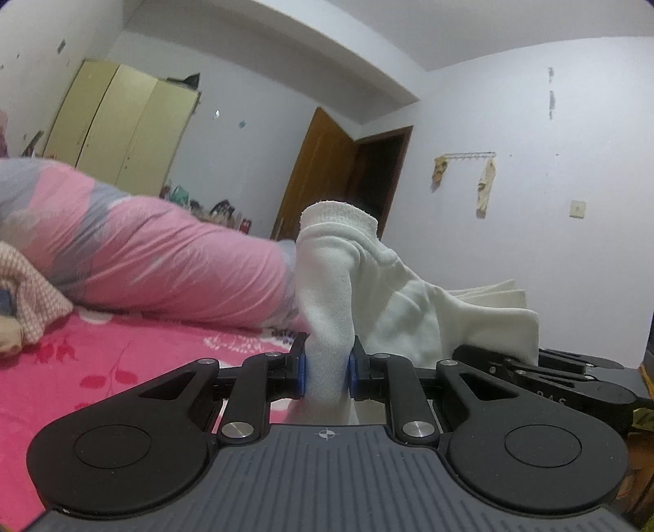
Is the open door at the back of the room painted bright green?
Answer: No, the open door is brown.
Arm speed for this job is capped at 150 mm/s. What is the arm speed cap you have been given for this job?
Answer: 150 mm/s
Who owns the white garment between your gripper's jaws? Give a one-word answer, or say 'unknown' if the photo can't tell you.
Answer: Unknown
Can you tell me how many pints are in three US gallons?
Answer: There are 24 US pints in three US gallons.
From this vantage point, how far off is the pink floral bed sheet at (x=102, y=360)?
Answer: 0.44 metres
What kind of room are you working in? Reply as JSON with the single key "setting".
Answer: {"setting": "bedroom"}
Depth to the white fleece garment at (x=409, y=303), please.
Answer: 0.18 metres
